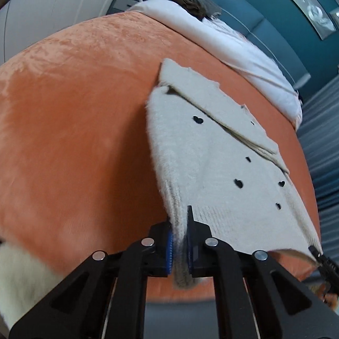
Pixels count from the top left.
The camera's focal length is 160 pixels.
The spot at x=276, y=70 or the spot at x=51, y=137, farther from camera?
spot at x=276, y=70
Which lies at a shorter distance from the camera: the spot at x=267, y=132 or the spot at x=251, y=41?
spot at x=267, y=132
distance the spot at x=247, y=79 and the spot at x=267, y=132
In cm, please. A rough figure will do. Digits only.
48
